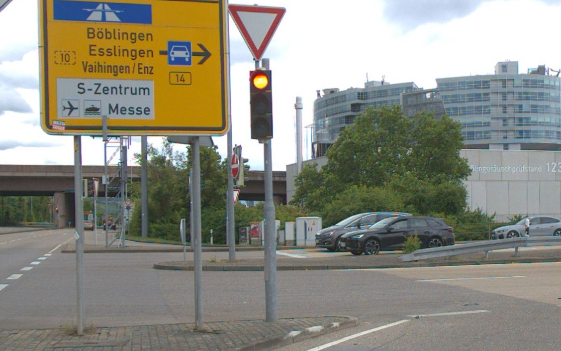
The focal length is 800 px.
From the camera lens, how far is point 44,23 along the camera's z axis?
10.1 meters

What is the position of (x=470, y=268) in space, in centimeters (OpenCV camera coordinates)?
(556, 258, 2302)

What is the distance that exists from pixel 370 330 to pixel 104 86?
4580mm

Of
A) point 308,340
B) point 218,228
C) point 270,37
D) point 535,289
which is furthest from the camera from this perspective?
point 218,228

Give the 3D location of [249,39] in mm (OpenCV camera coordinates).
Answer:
(-424, -1803, 11403)

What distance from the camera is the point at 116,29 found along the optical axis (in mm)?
10301

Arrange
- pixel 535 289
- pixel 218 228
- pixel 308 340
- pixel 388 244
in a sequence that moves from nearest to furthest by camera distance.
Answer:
pixel 308 340 → pixel 535 289 → pixel 388 244 → pixel 218 228

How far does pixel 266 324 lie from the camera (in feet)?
35.6

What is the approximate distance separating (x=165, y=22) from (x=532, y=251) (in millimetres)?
22533

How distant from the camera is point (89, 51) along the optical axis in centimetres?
1016

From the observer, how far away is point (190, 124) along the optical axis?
33.9 ft

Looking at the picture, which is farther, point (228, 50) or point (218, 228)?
point (218, 228)

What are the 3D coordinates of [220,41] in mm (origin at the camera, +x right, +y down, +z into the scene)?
(-762, -1633, 10506)

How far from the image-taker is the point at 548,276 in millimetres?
19677

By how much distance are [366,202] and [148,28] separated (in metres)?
41.8

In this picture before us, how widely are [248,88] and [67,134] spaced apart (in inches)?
96.0

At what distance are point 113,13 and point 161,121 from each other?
1.37 meters

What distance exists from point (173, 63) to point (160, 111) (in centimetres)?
61

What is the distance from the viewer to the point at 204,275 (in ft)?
70.7

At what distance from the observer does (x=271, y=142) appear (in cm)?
1119

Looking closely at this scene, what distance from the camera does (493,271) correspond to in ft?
71.6

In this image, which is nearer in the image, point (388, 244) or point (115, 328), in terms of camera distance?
point (115, 328)

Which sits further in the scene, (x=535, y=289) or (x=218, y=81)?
(x=535, y=289)
